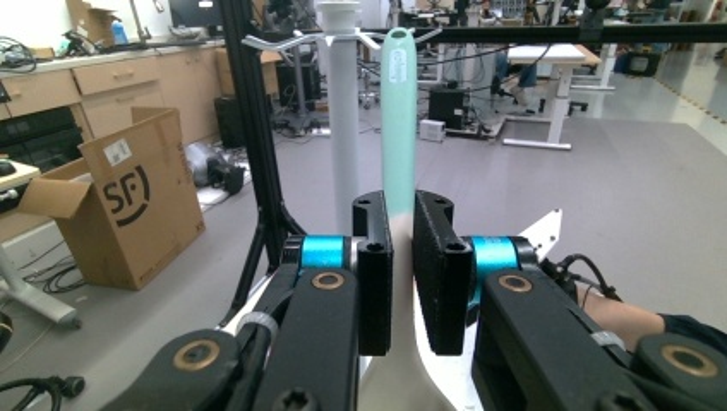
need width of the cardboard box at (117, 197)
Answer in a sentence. The real-world width of the cardboard box at (117, 197) is close to 0.64 m.
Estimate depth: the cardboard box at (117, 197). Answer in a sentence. Measured from the camera, the cardboard box at (117, 197) is 1.47 m away.
